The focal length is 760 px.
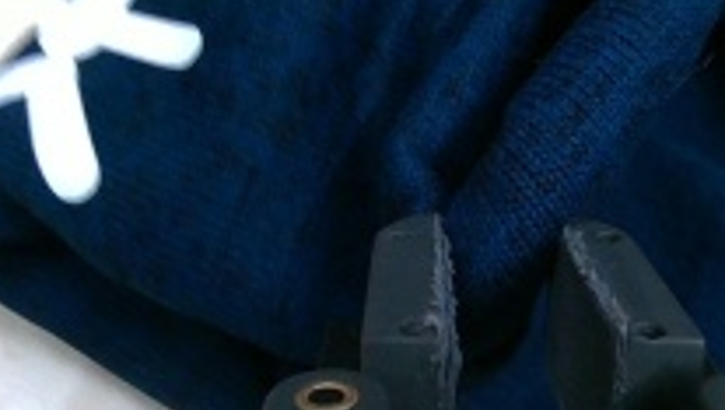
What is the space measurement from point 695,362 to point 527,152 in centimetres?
3.8

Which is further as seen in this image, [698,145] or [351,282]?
[698,145]

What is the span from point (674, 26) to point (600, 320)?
1.90 inches

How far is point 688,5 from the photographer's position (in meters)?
0.105

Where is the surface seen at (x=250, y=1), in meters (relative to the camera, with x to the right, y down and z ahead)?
(-0.022, -0.040, 0.153)

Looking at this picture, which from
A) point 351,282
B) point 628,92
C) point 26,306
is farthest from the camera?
point 26,306

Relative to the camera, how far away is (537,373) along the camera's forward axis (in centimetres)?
15.4

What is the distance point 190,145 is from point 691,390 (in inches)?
4.04

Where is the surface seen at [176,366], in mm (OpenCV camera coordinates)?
(-39, 34, 164)

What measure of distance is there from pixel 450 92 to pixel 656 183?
84 millimetres

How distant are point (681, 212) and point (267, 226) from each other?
105mm

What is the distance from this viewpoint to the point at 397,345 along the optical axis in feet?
0.244

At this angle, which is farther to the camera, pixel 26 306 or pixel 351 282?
pixel 26 306

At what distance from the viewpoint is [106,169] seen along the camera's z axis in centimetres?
14.6

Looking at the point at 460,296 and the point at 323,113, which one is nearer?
the point at 460,296

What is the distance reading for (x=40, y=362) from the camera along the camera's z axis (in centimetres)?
17.2

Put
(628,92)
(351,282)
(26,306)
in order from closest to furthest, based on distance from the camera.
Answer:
(628,92)
(351,282)
(26,306)

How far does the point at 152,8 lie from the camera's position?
159 mm

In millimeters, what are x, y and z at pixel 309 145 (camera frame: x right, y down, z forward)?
(-9, -10, 133)

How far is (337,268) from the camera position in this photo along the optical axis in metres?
0.130

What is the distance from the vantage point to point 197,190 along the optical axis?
5.39 inches

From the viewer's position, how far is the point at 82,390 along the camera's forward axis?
0.170 meters
